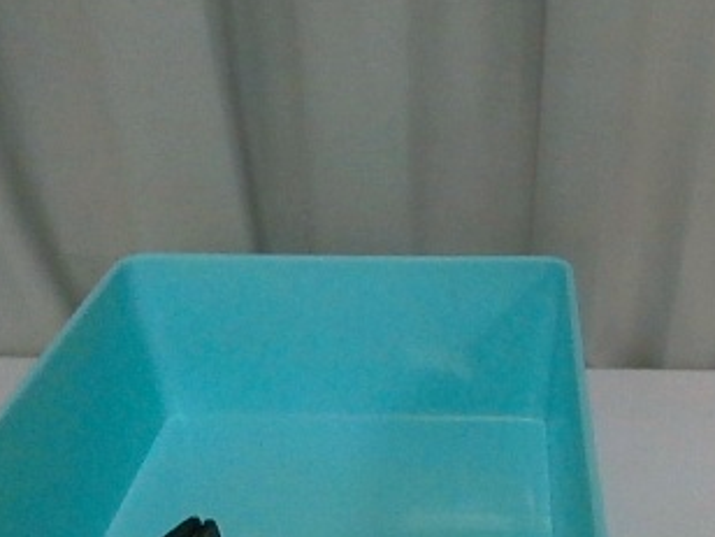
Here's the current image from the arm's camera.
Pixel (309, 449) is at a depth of 0.513 meters.
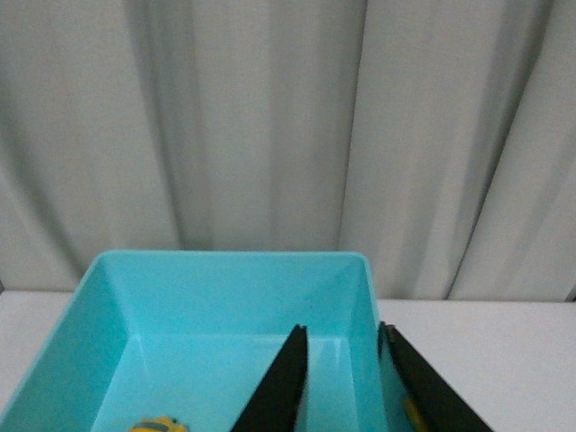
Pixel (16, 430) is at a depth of 0.278 meters.
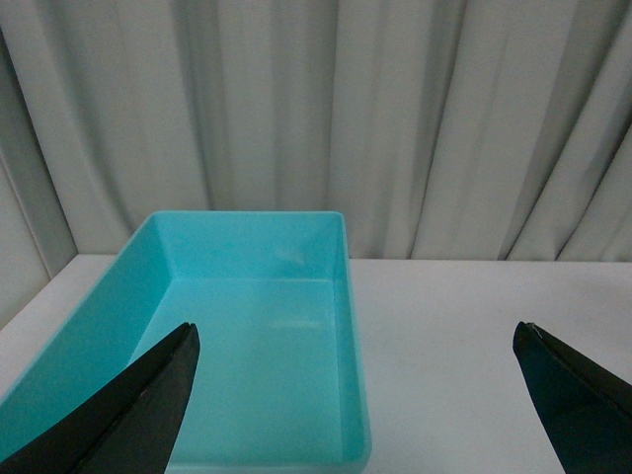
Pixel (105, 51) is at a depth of 0.431 meters.
